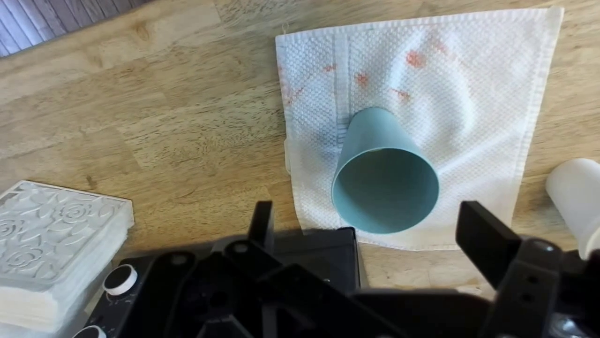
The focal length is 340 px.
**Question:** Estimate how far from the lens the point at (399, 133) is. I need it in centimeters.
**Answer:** Its depth is about 29.8 cm.

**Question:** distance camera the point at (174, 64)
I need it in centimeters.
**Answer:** It's about 38.6 cm away.

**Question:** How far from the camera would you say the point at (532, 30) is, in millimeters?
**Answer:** Depth: 324 mm.

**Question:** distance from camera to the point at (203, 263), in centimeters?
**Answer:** Its depth is about 11.3 cm.

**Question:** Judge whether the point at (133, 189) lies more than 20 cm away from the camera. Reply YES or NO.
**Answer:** YES

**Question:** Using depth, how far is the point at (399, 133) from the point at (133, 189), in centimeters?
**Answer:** Looks like 37.8 cm.

